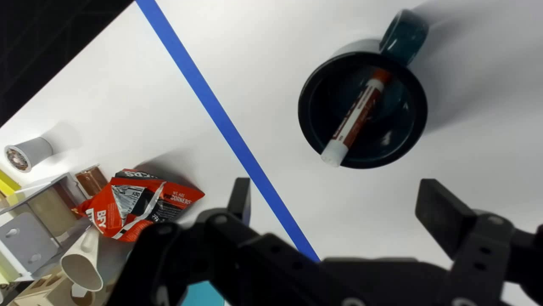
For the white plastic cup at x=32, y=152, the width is 42 millimetres.
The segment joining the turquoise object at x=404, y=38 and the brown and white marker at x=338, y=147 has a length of 97 millimetres.
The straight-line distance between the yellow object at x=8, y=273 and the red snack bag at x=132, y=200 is 233 millimetres.
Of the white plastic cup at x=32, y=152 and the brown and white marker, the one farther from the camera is the white plastic cup.
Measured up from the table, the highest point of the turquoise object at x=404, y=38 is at 87 millimetres.
